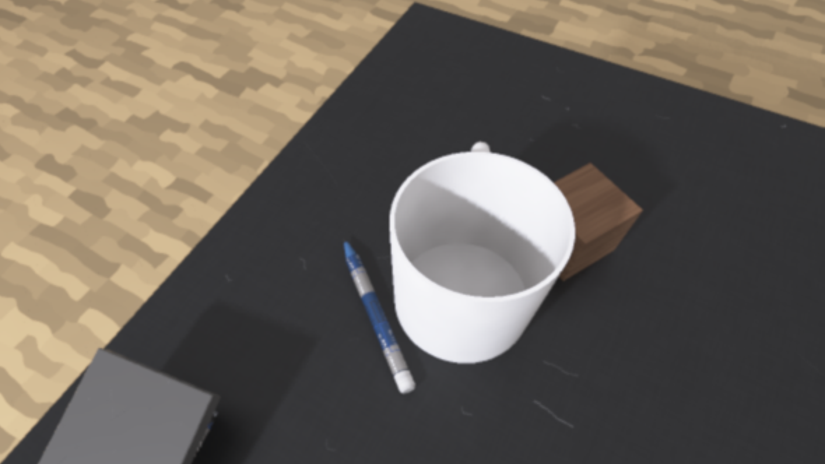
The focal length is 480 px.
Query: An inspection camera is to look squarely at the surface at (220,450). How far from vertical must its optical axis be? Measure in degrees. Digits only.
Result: 0
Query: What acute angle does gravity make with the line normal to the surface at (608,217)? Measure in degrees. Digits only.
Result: 0
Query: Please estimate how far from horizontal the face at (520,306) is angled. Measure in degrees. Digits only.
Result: 89
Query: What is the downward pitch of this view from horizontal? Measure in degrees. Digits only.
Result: 55
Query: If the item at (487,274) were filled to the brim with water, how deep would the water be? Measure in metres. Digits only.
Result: 0.08
